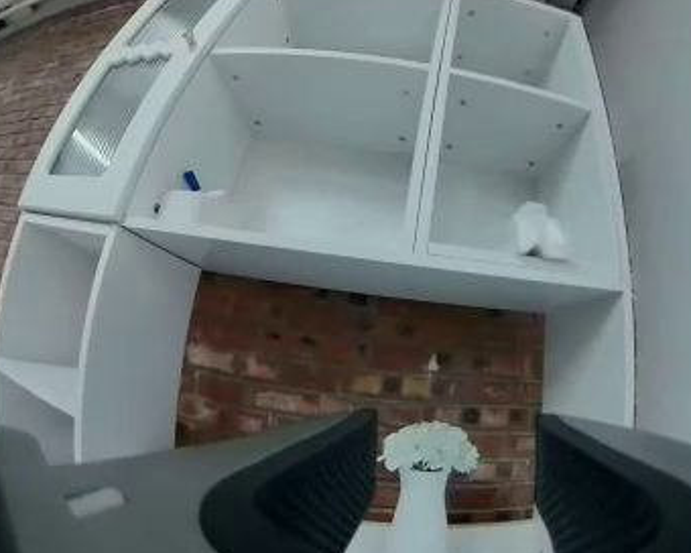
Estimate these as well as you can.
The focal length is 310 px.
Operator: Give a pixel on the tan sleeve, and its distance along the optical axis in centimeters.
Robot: I can't find the tan sleeve in this picture.
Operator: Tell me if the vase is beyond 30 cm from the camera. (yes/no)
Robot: yes
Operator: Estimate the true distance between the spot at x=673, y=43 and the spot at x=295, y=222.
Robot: 103.9 cm
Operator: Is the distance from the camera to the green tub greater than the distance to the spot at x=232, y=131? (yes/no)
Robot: I can't spot any green tub.
